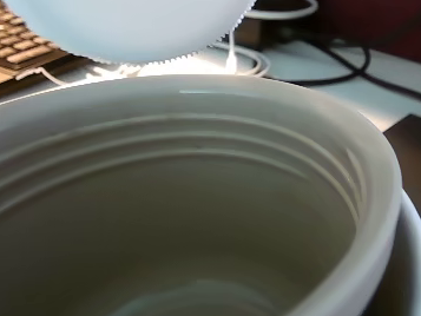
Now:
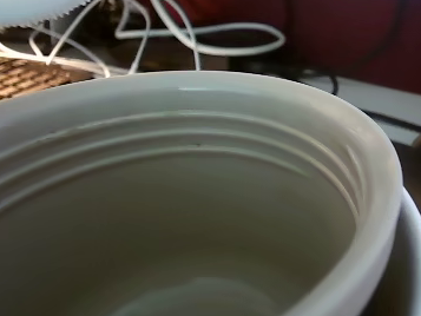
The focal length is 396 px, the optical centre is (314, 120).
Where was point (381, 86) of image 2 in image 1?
[413, 61]
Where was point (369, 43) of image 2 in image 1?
[406, 15]
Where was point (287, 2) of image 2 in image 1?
out of view
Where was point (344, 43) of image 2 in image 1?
[379, 13]
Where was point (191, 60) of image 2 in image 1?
hidden
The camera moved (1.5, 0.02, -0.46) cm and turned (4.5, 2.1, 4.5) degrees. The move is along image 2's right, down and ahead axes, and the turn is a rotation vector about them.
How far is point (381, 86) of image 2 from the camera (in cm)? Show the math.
Match in image 1: (413, 61)
Lens distortion: small
Corrected for the turn = (413, 61) rotated by (-4.5, -2.1, -4.5) degrees = (393, 86)
Disparity in x = 393 − 381 = 12 px
Pixels from centre = 393 − 314 = 79 px
Depth = (focal length × move right − pixels from centre × move ahead) / disparity = (396 × 1.5 − 79 × (-0.46)) / 12 = (594 − (-36.34)) / 12 = 630.34 / 12 = 52.5 cm
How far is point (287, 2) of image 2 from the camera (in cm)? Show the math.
Match in image 1: out of view, so can't triangulate
Depth ≈ 55.2 cm
